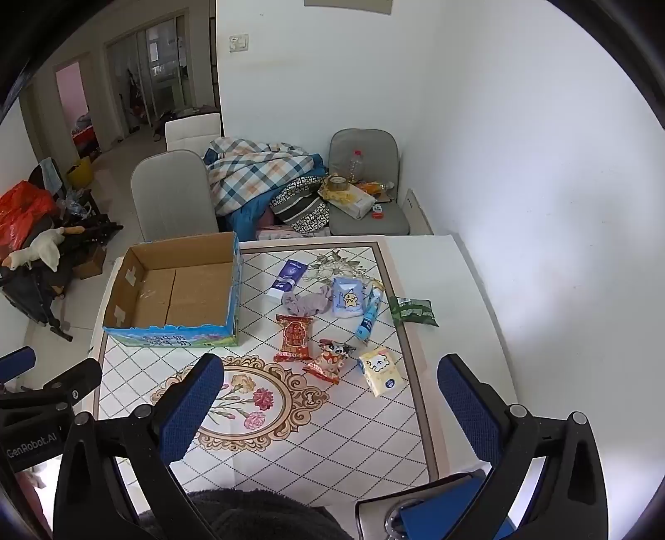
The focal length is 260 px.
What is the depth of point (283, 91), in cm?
94.0
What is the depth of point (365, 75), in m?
0.894
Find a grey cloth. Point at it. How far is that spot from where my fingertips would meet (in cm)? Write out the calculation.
Where the fingertips would meet: pixel (332, 352), depth ≈ 12.9 cm
Grey cloth: pixel (306, 301), depth ≈ 56.1 cm
Forward = object depth - fingertip depth = 56.1 - 12.9 = 43.2 cm
Right of the fingertips ≈ -5.3 cm
Down from the fingertips ≈ 0.7 cm
Distance = √(forward² + right² + down²) = √(43.2² + (-5.3)² + 0.7²) = 43.5 cm
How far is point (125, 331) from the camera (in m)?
0.404
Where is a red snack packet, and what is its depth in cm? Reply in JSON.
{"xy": [294, 337], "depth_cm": 52.2}
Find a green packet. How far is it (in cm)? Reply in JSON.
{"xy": [414, 310], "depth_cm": 56.2}
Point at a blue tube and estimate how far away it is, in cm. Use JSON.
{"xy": [368, 320], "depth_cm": 56.0}
